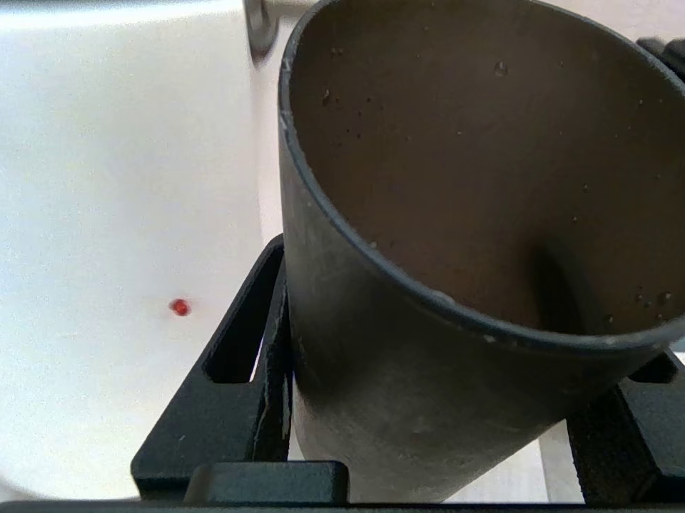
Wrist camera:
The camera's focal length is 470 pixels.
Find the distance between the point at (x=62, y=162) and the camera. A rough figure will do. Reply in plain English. From the look of it, the point at (x=62, y=162) is 152 millimeters from the camera.
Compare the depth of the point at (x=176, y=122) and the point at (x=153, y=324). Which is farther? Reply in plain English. Measured from the camera, the farther of the point at (x=176, y=122) and the point at (x=153, y=324) is the point at (x=153, y=324).
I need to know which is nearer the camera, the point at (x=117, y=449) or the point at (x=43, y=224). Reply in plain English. Of the point at (x=117, y=449) and the point at (x=43, y=224), the shallower in depth is the point at (x=43, y=224).
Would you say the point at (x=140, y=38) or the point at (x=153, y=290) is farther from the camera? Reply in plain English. Of the pair the point at (x=140, y=38) and the point at (x=153, y=290), the one farther out is the point at (x=153, y=290).
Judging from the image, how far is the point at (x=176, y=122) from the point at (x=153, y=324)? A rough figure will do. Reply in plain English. Measured in 3D, the distance from the point at (x=176, y=122) to the point at (x=153, y=324) is 86 millimeters.
